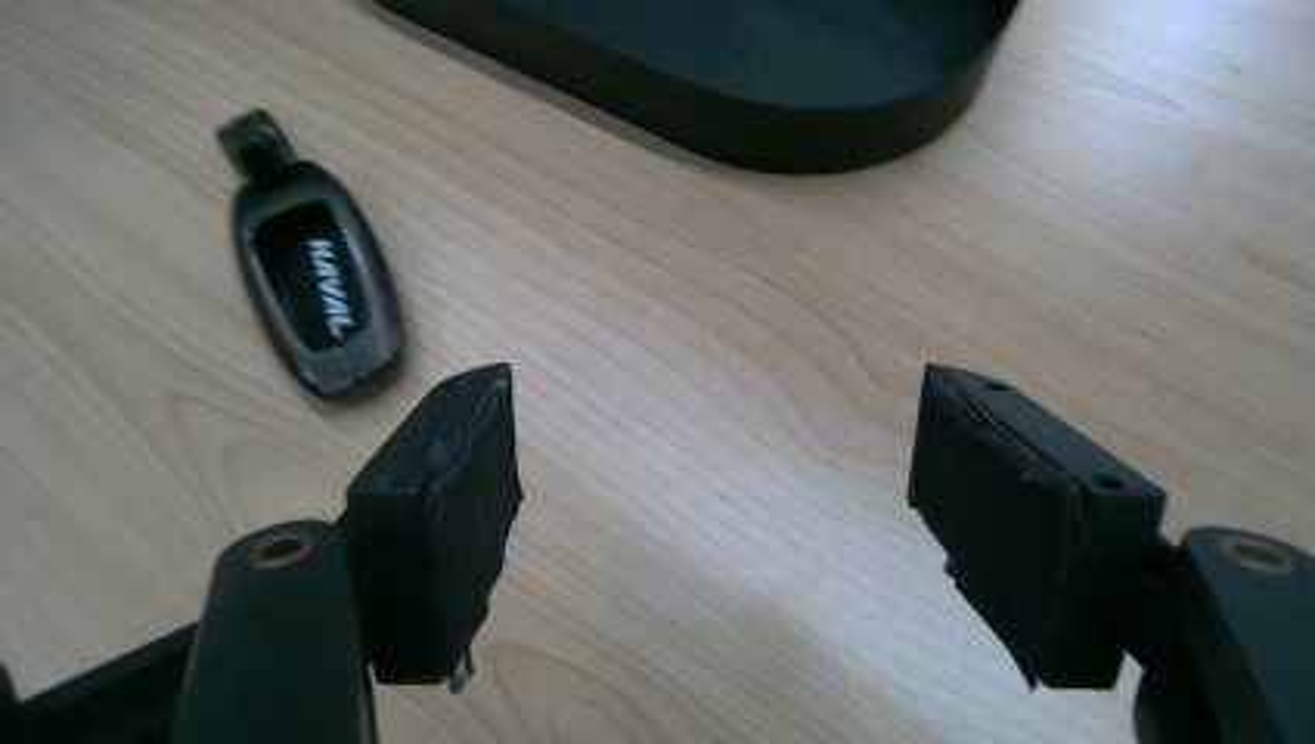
[INFO] estimated width of the glossy dark key fob: 0.04 metres.
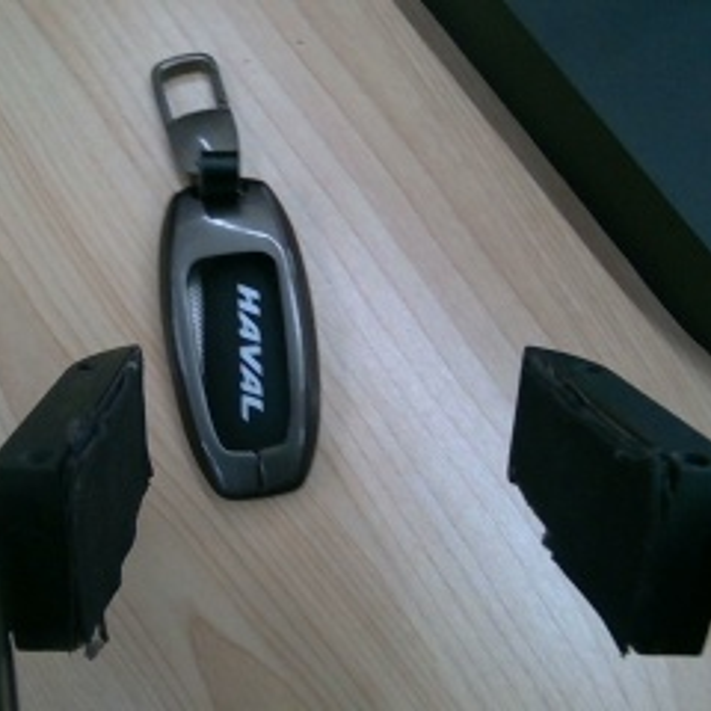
[INFO] estimated width of the car key fob: 0.04 metres.
